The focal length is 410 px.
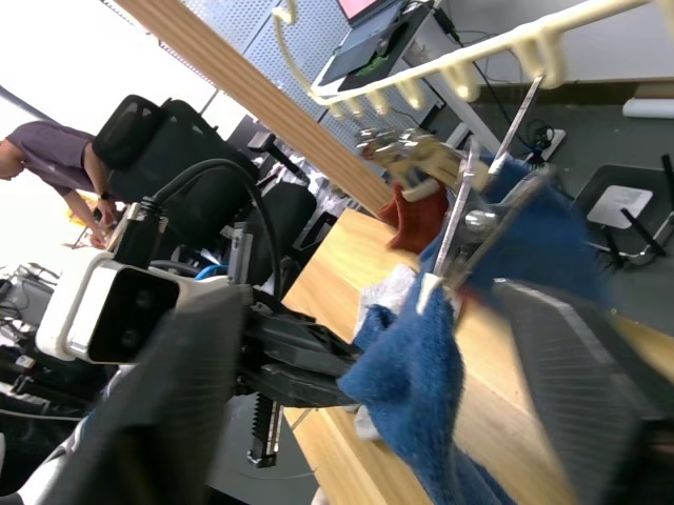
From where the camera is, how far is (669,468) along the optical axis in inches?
2.39

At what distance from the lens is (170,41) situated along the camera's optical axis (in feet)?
1.40

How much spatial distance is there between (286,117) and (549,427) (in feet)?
1.51

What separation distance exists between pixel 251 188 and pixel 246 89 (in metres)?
0.26

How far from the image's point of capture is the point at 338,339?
17.5cm

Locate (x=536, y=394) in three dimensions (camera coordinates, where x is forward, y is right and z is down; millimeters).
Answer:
(83, 41, 30)

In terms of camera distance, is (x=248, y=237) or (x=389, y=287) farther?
(x=389, y=287)

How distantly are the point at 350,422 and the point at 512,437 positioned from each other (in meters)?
0.14

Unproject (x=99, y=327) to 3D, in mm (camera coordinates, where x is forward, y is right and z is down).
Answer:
(159, -92, 30)

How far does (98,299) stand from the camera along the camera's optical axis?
0.16m

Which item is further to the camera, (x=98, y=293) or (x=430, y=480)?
(x=98, y=293)

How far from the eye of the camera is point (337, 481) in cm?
36.4

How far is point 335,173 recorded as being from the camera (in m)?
0.53

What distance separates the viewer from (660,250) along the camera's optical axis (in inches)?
36.15

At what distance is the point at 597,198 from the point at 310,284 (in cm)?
86.4

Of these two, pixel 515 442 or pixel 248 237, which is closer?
pixel 248 237

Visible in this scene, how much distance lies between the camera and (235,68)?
446mm

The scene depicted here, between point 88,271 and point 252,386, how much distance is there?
0.265 feet

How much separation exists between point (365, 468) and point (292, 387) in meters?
0.24

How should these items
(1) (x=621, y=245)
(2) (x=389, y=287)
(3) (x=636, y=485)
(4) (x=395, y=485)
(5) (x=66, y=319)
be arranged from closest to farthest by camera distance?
1. (3) (x=636, y=485)
2. (5) (x=66, y=319)
3. (4) (x=395, y=485)
4. (2) (x=389, y=287)
5. (1) (x=621, y=245)

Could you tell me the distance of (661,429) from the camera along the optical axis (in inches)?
2.32

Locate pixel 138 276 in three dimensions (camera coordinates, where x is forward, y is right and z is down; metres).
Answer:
(0.172, -0.083, 0.011)

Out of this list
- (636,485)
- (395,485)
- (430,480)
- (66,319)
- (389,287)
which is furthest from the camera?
(389,287)
